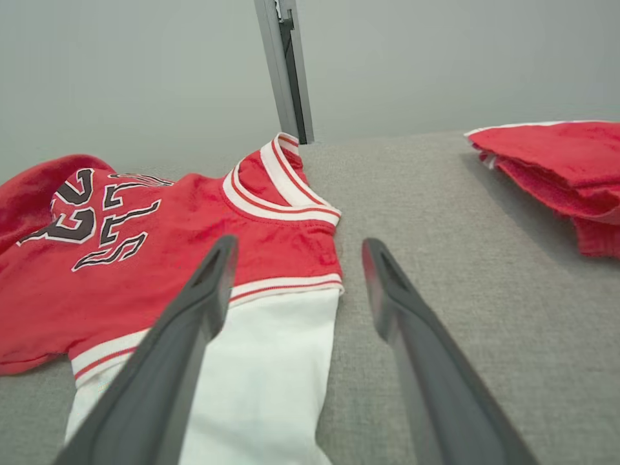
How far away from the viewer does the spot at (186, 81) sit (cm)? Roughly is fine. 65
Going by depth from the camera, is the spot at (9, 287) the nearer one relative to the spot at (543, 436)? Yes or no? No
Is the spot at (493, 30) out past 40 cm from the camera? Yes or no? Yes
